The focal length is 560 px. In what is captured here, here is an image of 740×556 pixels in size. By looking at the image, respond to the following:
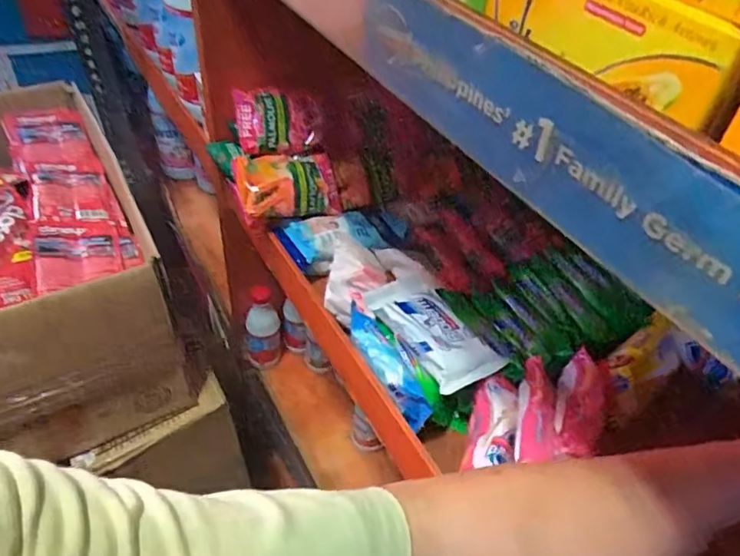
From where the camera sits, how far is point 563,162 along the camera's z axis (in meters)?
0.19

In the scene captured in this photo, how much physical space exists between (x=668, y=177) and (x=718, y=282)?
3.2 cm

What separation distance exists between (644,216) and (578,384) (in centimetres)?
26.9

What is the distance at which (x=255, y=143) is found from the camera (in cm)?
50.9

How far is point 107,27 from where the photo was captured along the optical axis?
2.973 ft

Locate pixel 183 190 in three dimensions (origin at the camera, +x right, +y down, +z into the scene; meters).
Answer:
(-0.367, -0.171, 1.091)

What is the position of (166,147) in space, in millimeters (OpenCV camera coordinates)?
(-378, -241, 1031)

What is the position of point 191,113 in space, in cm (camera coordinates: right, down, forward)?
(-22.1, -20.4, 68.9)

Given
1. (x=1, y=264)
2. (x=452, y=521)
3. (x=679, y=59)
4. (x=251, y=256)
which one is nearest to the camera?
(x=679, y=59)

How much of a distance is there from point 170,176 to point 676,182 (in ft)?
3.52

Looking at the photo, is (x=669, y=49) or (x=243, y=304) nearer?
(x=669, y=49)

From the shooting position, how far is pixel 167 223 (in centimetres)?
91.4

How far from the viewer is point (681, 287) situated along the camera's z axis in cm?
16.5

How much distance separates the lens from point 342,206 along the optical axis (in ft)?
1.82

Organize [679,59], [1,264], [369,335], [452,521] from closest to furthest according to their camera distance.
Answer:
1. [679,59]
2. [452,521]
3. [369,335]
4. [1,264]

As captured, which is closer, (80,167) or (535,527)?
(535,527)

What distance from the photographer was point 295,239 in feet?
1.68

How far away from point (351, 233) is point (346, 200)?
48 mm

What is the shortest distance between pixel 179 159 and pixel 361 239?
0.64 metres

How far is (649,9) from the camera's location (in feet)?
0.51

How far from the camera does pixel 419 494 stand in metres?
0.26

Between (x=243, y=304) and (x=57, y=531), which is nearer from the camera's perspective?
(x=57, y=531)

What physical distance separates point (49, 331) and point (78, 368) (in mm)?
52
